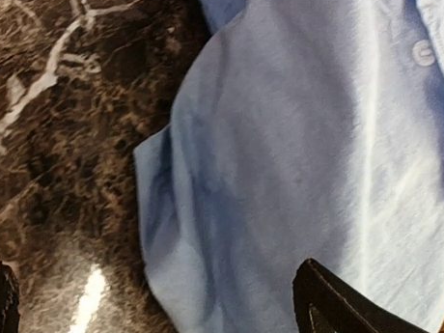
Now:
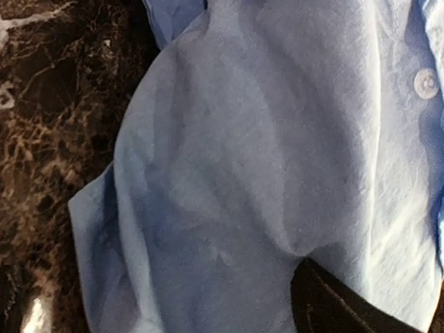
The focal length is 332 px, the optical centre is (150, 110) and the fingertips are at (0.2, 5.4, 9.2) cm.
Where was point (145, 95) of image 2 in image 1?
[197, 68]
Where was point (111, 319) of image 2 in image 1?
[160, 246]
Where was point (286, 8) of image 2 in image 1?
out of view
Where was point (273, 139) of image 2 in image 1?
[288, 96]
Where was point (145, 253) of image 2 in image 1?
[189, 190]
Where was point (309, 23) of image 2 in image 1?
[316, 4]
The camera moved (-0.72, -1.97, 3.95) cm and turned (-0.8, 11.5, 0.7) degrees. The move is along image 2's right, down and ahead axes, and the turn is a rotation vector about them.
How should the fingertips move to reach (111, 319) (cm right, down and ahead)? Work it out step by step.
In image 1: (160, 246)
Lens distortion: too large to triangulate
Depth ≈ 10.4 cm
Right of the camera ≈ -1.4 cm
Down from the camera ≈ 7.6 cm
Offset = (right, down, depth) - fingertips = (-1.4, 7.6, 10.4) - (0.2, 5.4, 9.2) = (-1.6, 2.2, 1.2) cm
Would the fingertips close on that exact spot? no
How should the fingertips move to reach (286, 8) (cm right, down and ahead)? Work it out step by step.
In image 1: out of view, so can't triangulate
Depth ≈ 9.3 cm
Right of the camera ≈ 4.2 cm
Down from the camera ≈ -3.1 cm
Offset = (right, down, depth) - fingertips = (4.2, -3.1, 9.3) - (0.2, 5.4, 9.2) = (4.0, -8.5, 0.1) cm
Would the fingertips close on that exact spot? no
